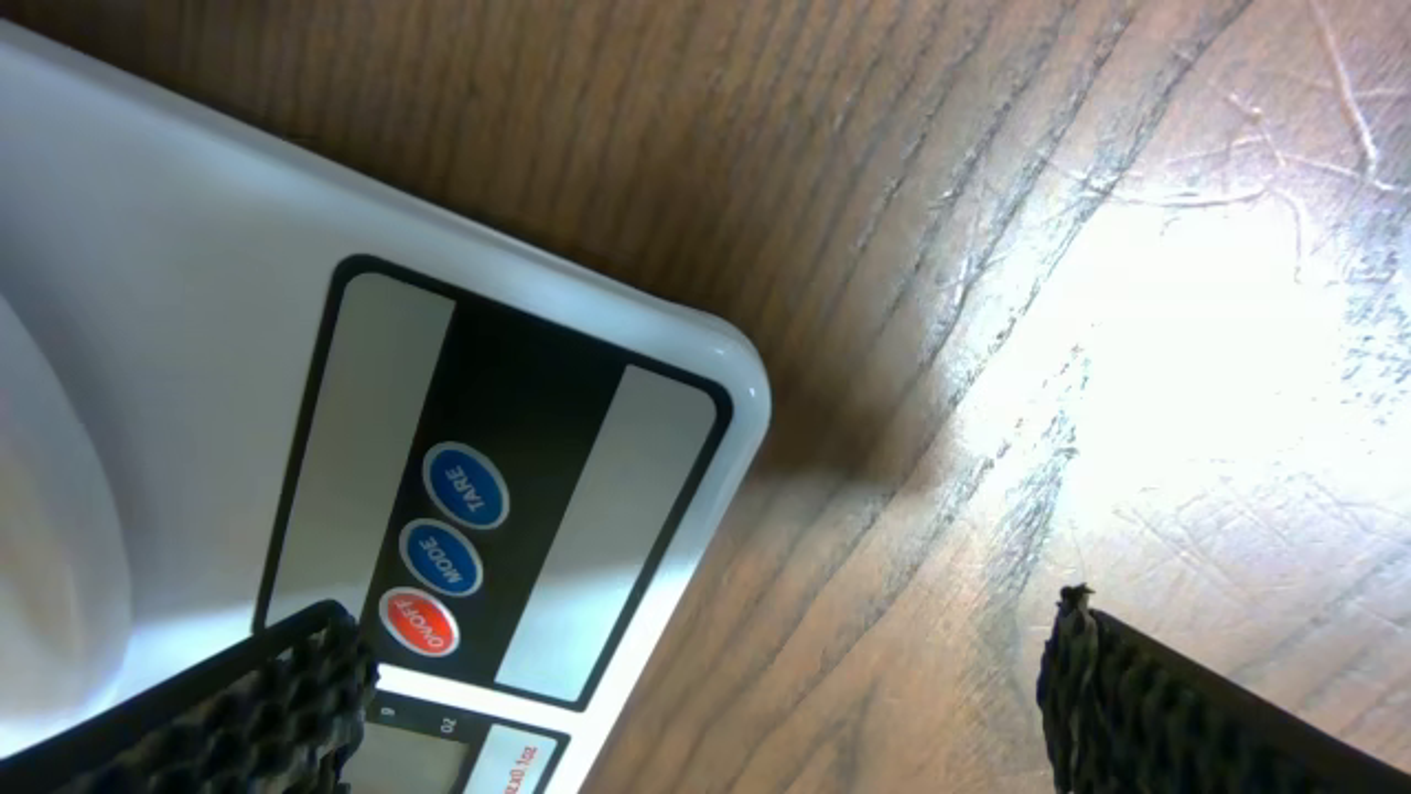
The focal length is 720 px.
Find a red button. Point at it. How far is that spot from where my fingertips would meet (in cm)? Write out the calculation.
Where the fingertips would meet: pixel (703, 651), depth ~ 9.5 cm
Red button: pixel (419, 620), depth ~ 11.5 cm
Forward = object depth - fingertip depth = 11.5 - 9.5 = 2.0 cm
Right of the fingertips ~ -4.6 cm
Down from the fingertips ~ 0.2 cm
Straight-line distance = sqrt(forward**2 + right**2 + down**2) = sqrt(2.0**2 + (-4.6)**2 + 0.2**2) = 5.0 cm
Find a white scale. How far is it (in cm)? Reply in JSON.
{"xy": [424, 431], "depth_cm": 10.0}
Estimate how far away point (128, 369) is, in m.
0.094
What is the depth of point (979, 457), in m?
0.122
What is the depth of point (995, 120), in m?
0.101
